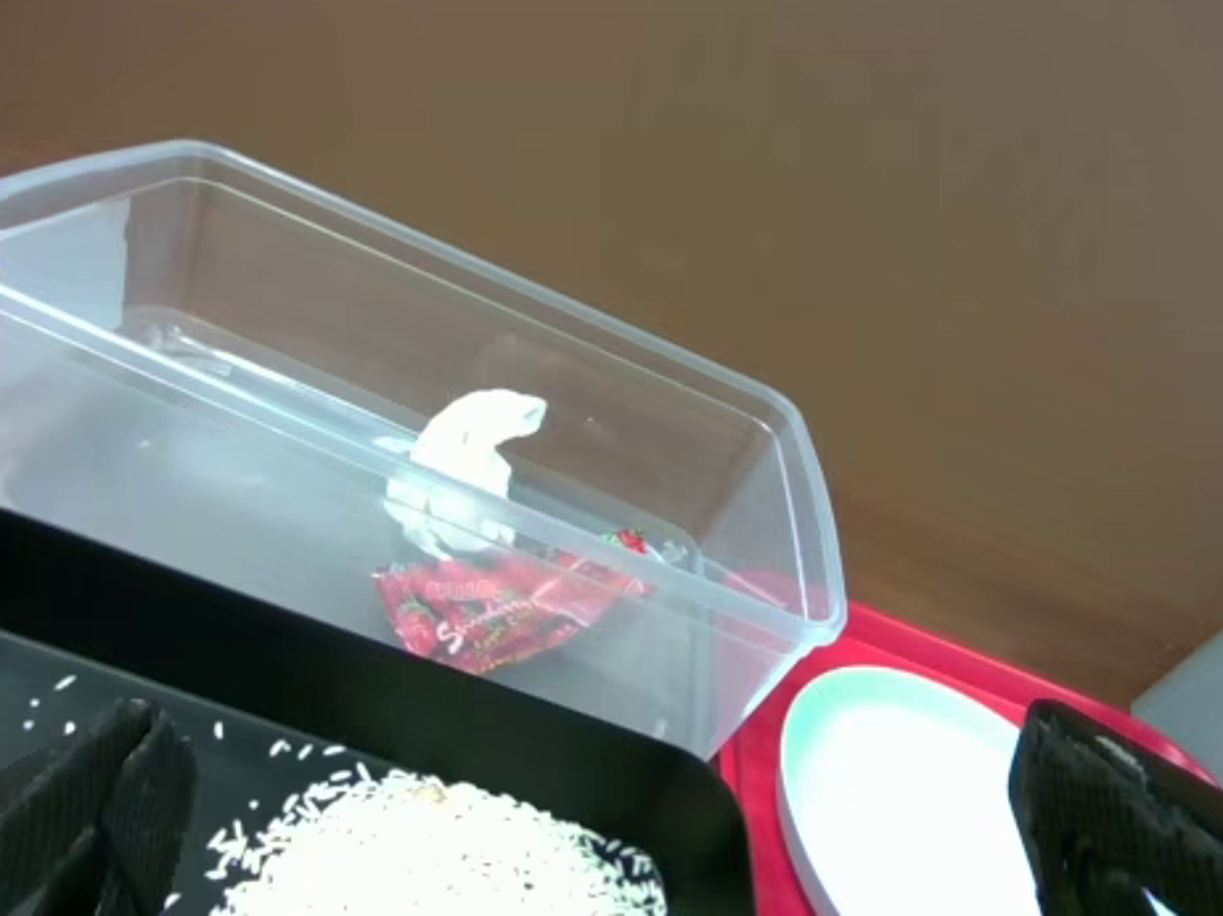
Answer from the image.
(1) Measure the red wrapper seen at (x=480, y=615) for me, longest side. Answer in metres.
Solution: I'd put the red wrapper seen at (x=480, y=615) at 0.072 m.
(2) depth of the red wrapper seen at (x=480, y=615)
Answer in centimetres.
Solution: The camera is 27.6 cm from the red wrapper seen at (x=480, y=615).
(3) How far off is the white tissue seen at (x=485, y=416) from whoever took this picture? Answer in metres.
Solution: I'd say 0.378 m.
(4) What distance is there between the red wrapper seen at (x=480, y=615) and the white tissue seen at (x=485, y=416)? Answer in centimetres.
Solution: approx 12.2 cm
